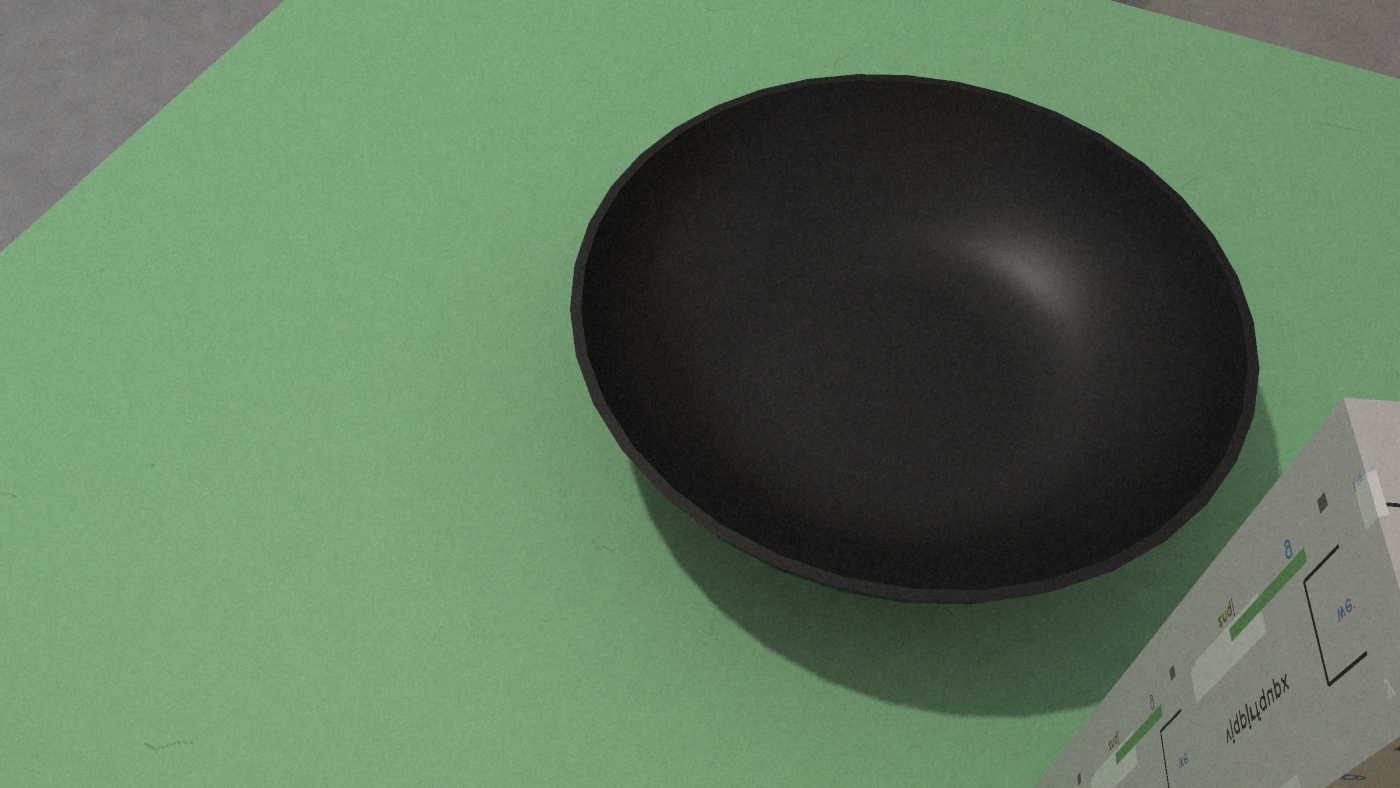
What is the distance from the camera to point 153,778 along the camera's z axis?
0.28 meters

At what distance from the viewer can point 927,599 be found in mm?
263

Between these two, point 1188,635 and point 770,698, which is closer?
point 1188,635

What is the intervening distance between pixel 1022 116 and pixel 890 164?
44 millimetres

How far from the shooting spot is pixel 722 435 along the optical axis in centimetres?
33.0

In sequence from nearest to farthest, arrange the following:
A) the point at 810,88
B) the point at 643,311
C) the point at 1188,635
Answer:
the point at 1188,635 < the point at 643,311 < the point at 810,88

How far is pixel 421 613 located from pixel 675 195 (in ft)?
0.48

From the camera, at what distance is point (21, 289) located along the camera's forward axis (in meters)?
0.37

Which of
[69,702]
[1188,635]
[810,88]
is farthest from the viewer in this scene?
[810,88]

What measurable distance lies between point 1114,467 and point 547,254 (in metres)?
0.19

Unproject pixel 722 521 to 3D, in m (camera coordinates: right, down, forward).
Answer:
(0.006, 0.032, 0.290)

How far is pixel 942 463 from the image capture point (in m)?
0.33

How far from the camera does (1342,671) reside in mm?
136

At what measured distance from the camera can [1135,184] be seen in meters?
0.35

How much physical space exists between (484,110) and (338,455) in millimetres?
152

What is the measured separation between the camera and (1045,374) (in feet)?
1.14

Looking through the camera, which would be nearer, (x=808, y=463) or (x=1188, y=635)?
(x=1188, y=635)

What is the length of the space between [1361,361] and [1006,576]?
15.8 cm

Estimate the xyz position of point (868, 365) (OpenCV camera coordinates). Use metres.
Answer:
(0.051, -0.009, 0.350)

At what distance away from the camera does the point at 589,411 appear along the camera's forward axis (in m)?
0.34

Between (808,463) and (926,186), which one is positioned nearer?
(808,463)

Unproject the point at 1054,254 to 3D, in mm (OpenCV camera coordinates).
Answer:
(111, -44, 364)

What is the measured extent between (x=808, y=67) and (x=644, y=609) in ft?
0.76
